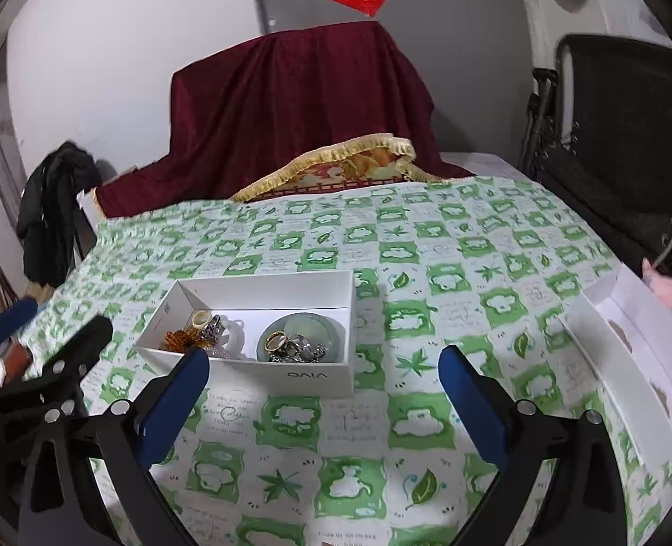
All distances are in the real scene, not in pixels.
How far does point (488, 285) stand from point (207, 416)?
0.277 m

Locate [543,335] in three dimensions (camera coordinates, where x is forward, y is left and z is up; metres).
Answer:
(0.188, -0.180, -0.053)

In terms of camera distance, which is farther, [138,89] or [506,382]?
[138,89]

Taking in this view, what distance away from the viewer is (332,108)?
38.5 centimetres

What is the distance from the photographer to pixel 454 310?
23.3 cm

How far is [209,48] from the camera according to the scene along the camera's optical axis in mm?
546

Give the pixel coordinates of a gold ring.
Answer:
[276, 339]

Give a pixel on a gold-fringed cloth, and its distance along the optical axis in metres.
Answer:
(339, 165), 0.467 metres

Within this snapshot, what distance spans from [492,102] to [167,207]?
0.866 m

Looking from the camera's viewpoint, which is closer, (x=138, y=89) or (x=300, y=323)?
(x=300, y=323)

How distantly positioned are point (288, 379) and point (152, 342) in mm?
138

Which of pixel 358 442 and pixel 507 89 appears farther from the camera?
pixel 507 89

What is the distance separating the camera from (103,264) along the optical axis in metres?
0.411

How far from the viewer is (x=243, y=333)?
0.820 ft

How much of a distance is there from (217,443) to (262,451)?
0.118 ft

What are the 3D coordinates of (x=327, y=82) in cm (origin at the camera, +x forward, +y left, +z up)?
(36.1, 1.0, 29.4)

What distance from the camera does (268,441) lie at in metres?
0.164

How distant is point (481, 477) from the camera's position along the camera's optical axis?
0.396 ft

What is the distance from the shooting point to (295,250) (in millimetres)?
342
